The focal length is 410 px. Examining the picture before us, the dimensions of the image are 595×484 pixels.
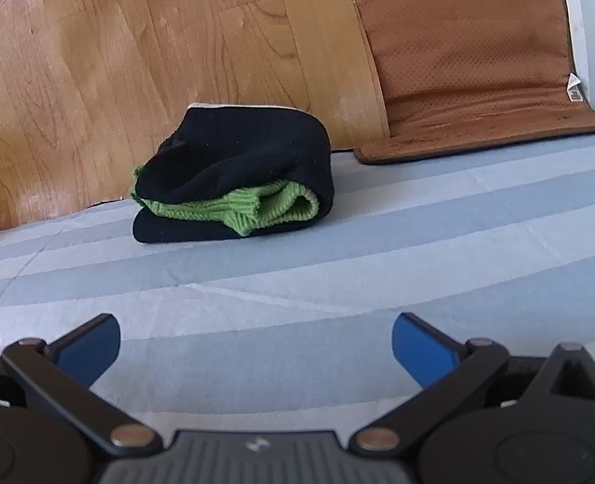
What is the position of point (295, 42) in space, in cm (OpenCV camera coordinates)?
(0.2, -26.0, 49.9)

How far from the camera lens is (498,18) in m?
0.475

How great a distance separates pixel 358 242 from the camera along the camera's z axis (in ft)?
0.986

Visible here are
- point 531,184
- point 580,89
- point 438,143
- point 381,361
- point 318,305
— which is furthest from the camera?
point 580,89

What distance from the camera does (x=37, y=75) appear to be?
498mm

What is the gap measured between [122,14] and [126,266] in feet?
1.208

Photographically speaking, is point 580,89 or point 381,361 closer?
point 381,361

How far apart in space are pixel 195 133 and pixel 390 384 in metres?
0.324

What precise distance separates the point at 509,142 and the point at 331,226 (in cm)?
23.8

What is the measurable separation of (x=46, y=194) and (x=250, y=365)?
1.826 feet

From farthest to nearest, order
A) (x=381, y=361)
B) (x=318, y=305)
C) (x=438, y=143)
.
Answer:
(x=438, y=143), (x=318, y=305), (x=381, y=361)

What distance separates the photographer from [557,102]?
49.7cm

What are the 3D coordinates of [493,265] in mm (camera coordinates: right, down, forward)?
(122, 16, 238)

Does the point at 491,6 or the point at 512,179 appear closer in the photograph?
the point at 512,179

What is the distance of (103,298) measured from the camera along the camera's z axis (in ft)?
0.994

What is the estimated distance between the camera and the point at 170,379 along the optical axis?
21.1 cm

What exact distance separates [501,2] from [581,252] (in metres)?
0.432

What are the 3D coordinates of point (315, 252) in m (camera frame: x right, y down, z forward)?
(0.013, 0.007, 0.303)

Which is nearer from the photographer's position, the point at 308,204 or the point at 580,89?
the point at 308,204

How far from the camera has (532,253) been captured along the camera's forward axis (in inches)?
9.35

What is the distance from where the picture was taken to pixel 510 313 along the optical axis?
199 mm

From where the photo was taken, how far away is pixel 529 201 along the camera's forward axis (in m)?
0.293

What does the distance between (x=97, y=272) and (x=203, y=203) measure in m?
0.121
